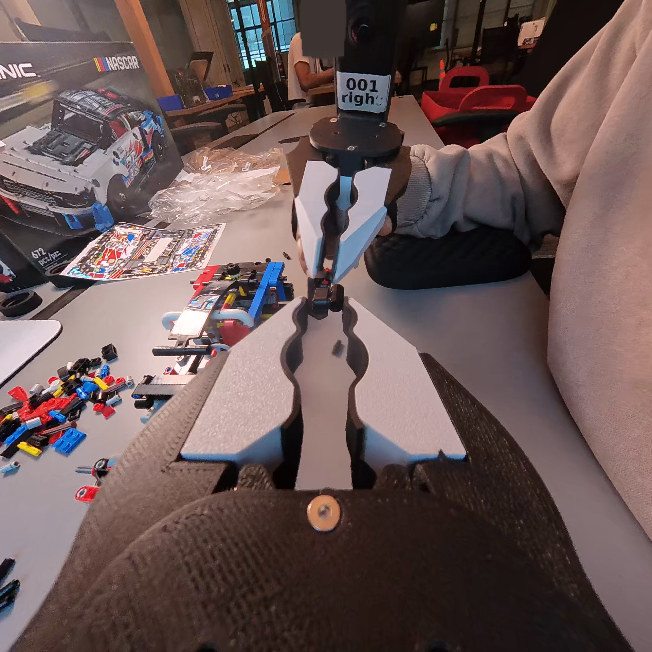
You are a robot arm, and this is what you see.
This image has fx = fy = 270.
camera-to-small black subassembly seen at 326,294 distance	141 mm.
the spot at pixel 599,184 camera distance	192 mm.
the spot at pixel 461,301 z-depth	285 mm.
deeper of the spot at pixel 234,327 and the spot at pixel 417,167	The spot at pixel 417,167.
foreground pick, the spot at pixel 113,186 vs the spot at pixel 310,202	The spot at pixel 310,202.
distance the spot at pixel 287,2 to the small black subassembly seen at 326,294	7104 mm.
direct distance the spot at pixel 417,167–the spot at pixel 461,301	147 mm.
